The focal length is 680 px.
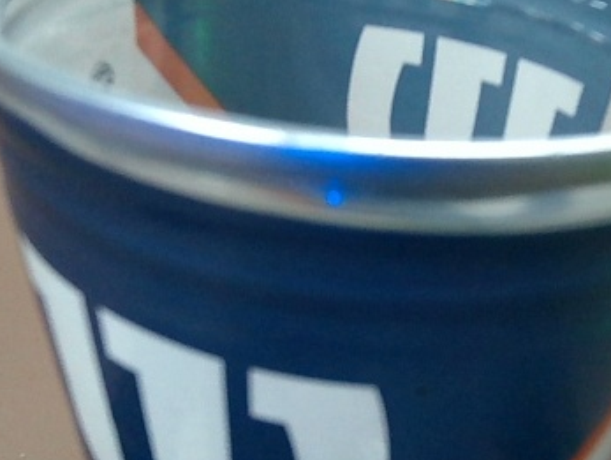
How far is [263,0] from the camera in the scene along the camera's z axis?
13.9 cm

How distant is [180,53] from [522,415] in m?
0.093

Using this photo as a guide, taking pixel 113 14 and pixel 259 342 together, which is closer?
pixel 259 342

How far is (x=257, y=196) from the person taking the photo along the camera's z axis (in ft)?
0.226

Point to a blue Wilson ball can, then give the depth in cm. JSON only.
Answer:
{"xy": [331, 328], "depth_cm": 7.3}

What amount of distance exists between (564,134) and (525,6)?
0.085 ft

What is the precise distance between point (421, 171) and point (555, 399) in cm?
3.5

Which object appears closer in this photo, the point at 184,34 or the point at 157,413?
the point at 157,413

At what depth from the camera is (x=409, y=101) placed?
14.7 centimetres

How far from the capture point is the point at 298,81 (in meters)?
0.147

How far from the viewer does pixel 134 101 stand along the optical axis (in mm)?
70

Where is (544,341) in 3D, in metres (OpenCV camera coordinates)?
(0.027, 0.012, 0.074)

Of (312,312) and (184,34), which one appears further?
(184,34)

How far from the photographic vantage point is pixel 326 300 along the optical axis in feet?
0.235

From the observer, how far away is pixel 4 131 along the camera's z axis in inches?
3.16

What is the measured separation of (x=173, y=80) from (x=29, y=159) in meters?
0.059

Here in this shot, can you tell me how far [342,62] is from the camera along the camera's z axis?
147mm

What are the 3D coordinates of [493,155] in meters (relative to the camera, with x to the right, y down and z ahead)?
(0.018, -0.007, 0.066)
